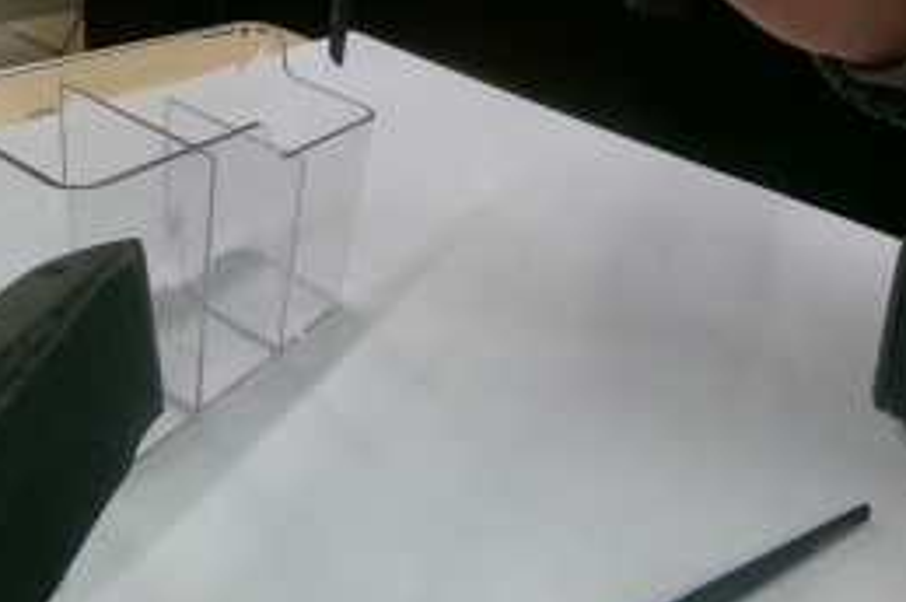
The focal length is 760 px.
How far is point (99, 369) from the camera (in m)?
0.07
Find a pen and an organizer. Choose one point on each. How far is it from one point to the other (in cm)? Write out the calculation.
Pen: pixel (753, 575), depth: about 23.0 cm
Organizer: pixel (208, 145), depth: about 19.3 cm
Difference in the image plane: about 20.0 cm
Depth difference = 23.0 - 19.3 = 3.7 cm
Distance = sqrt(difference in the image plane^2 + depth difference^2) = sqrt(20.0^2 + 3.7^2) = 20.3 cm
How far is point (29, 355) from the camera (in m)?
0.07
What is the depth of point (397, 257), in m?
0.35
